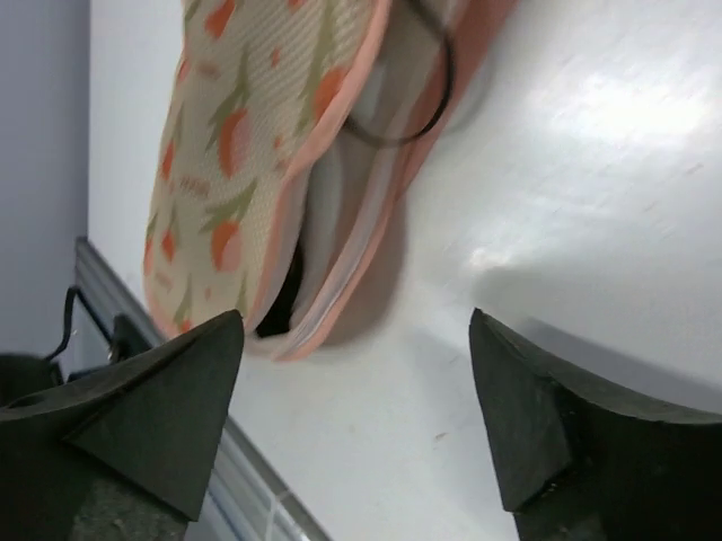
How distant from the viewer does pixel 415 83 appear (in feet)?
0.567

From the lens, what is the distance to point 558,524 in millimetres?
81

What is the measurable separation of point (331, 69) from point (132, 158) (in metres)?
0.363

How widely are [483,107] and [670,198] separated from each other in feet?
0.232

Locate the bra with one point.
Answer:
(284, 294)

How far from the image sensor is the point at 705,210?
0.393ft

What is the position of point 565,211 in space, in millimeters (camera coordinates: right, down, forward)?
(65, -19, 146)

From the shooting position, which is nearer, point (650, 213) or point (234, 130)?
point (650, 213)

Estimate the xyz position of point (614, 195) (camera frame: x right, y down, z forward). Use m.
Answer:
(0.075, -0.022, 0.136)

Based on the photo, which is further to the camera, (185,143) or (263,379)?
(263,379)

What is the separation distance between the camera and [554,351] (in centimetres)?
15.3

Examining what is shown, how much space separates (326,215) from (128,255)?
35.9cm

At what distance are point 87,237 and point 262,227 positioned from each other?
0.541 metres

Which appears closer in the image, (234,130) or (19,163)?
(234,130)

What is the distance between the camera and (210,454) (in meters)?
0.122

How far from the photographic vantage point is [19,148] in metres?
0.520

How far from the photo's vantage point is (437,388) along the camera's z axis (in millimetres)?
190

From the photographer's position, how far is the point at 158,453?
93mm
